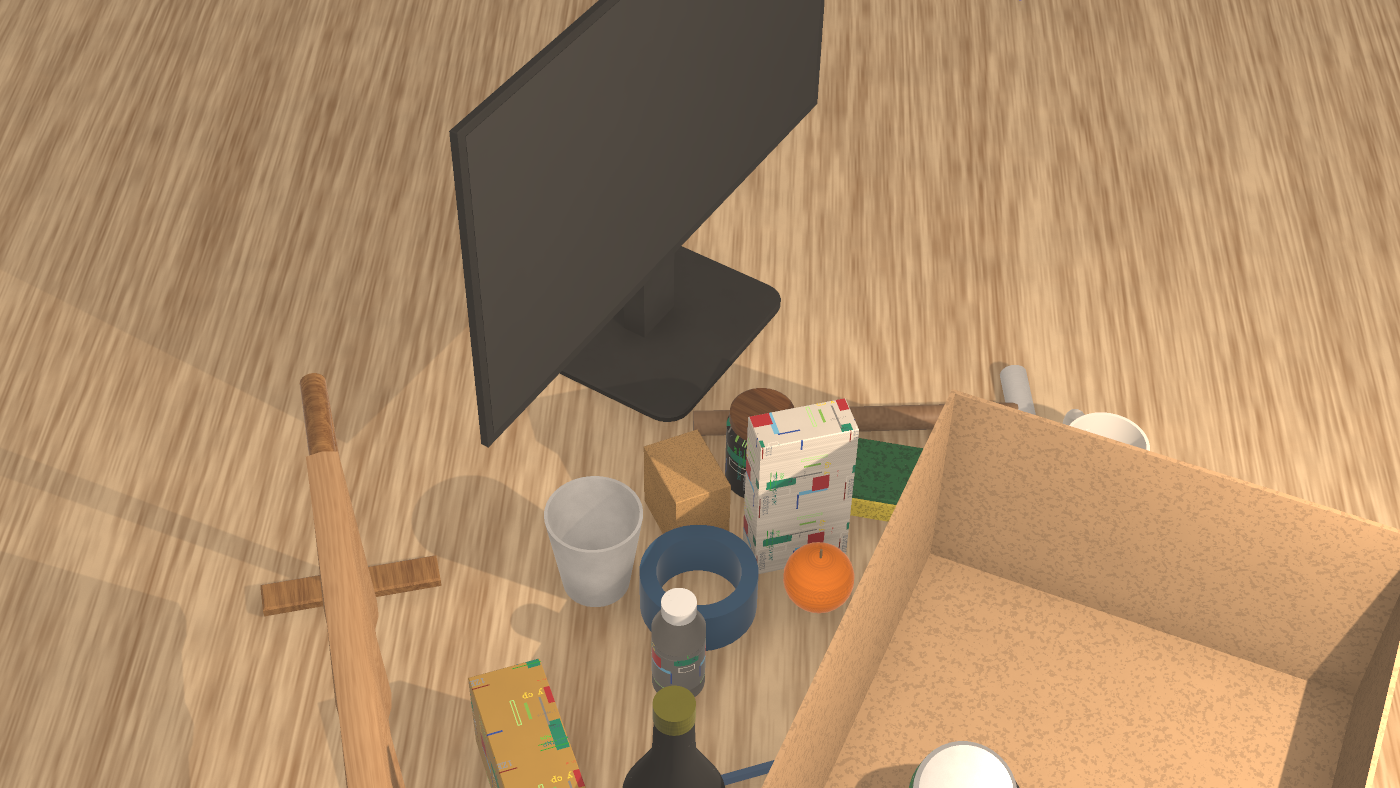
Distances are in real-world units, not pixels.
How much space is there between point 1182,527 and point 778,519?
351 mm

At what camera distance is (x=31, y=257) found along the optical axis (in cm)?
210.2

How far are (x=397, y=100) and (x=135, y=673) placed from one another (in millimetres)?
813

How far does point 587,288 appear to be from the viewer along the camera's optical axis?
6.017ft

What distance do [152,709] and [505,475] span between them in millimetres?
394

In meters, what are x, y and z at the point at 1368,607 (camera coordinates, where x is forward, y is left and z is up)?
(1.655, -0.557, -0.178)

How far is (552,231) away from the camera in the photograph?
5.668 feet

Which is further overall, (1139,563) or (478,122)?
(1139,563)

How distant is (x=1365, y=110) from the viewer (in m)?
2.299

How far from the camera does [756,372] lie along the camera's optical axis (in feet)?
6.563

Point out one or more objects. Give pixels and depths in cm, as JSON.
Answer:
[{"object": "box", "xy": [685, 484], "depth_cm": 179.5}]

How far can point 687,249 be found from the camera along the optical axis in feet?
6.917

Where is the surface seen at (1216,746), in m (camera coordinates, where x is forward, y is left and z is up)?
(1.701, -0.442, -0.302)

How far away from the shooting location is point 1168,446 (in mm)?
1939

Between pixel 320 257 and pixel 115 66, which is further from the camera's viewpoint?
pixel 115 66

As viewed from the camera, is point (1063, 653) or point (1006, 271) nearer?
point (1063, 653)

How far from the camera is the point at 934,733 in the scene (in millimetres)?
1706

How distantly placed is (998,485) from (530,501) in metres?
0.446
